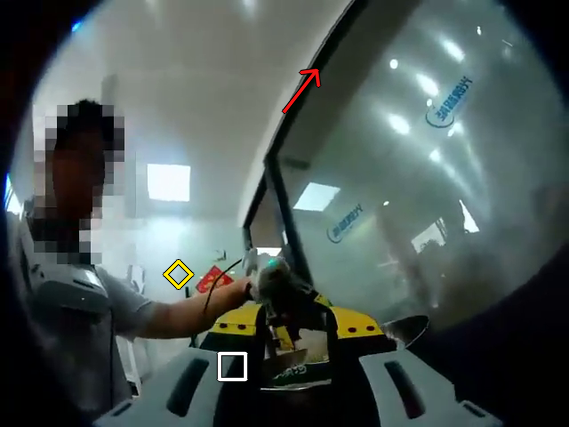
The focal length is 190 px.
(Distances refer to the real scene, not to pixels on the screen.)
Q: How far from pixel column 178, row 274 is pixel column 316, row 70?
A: 2.163m
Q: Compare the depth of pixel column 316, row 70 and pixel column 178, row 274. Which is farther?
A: pixel column 178, row 274
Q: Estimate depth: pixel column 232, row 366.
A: 0.049m
